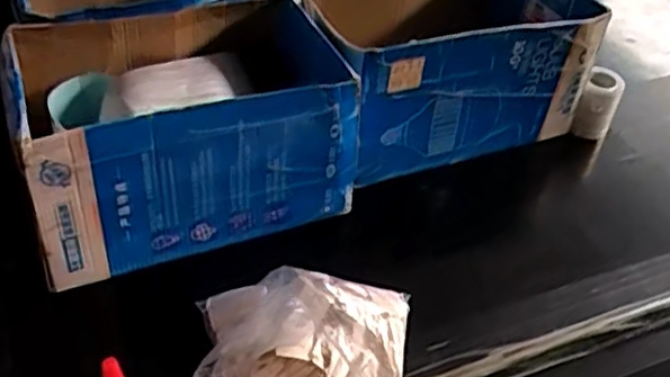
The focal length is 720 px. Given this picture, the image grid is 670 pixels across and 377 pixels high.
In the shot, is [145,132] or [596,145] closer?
[145,132]

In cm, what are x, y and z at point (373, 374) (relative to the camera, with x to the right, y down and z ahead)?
(2.8, 13.4, 52.6)

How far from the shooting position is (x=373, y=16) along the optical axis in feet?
2.61

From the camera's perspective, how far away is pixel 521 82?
0.73 m

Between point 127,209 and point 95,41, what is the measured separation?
15.8 cm

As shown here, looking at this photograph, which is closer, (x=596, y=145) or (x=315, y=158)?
(x=315, y=158)

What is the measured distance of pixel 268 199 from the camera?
25.20 inches

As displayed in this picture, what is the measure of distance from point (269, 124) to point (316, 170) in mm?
73

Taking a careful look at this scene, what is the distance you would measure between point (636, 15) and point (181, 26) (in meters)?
0.68

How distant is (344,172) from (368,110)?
0.209 ft

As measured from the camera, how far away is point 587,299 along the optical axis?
63.2 centimetres

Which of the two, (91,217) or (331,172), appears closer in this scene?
(91,217)

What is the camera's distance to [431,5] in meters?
0.83

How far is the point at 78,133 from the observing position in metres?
0.52

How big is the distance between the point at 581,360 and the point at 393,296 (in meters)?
0.16

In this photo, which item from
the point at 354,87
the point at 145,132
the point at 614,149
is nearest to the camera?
the point at 145,132

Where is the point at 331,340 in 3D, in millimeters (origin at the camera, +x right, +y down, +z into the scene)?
(-2, 109, 524)

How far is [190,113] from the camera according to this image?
1.816 feet

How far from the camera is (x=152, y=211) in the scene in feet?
1.95

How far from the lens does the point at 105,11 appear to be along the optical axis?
0.64 m

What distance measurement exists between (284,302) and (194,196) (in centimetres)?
12.3

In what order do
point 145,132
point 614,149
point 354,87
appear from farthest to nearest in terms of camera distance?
1. point 614,149
2. point 354,87
3. point 145,132

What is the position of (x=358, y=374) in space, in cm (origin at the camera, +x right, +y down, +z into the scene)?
(1.7, 13.3, 52.3)
